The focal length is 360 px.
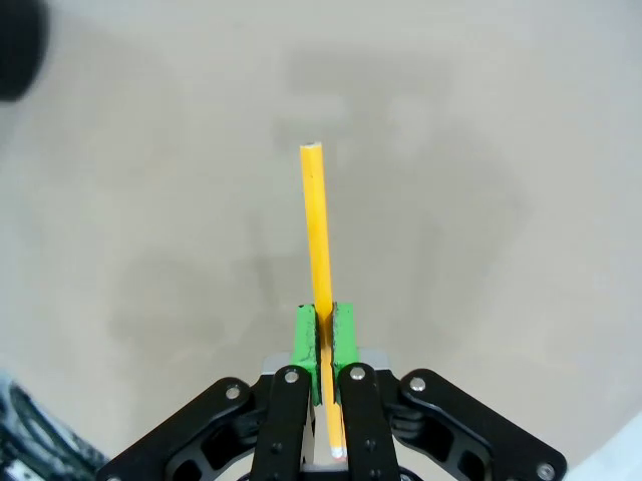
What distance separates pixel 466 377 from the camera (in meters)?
0.22

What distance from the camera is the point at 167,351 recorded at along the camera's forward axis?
0.23m

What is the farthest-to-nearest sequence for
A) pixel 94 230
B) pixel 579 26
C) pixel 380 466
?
pixel 94 230
pixel 579 26
pixel 380 466

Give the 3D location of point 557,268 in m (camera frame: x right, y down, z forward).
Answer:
(0.142, 0.012, 0.188)

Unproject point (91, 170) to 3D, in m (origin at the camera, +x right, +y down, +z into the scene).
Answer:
(-0.133, -0.045, 0.179)

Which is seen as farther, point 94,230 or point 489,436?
point 94,230

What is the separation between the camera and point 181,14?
0.475ft

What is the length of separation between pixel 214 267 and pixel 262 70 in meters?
0.11

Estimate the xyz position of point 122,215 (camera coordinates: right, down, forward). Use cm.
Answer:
(-11.5, -1.8, 18.9)

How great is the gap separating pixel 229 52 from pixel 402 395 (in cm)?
16.1

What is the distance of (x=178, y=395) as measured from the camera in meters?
0.24

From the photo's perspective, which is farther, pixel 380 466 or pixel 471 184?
pixel 471 184

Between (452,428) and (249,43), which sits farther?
(249,43)

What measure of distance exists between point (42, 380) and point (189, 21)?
32.7cm

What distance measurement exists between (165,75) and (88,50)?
56 mm

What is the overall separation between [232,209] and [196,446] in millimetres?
126

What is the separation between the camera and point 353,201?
180mm

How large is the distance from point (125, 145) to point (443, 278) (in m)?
0.19

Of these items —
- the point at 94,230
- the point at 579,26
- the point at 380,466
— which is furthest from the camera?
the point at 94,230

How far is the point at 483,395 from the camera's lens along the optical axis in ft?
0.74

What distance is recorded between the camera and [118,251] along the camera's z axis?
0.20m

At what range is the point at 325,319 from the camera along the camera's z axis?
143mm

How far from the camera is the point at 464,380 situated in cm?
22.2
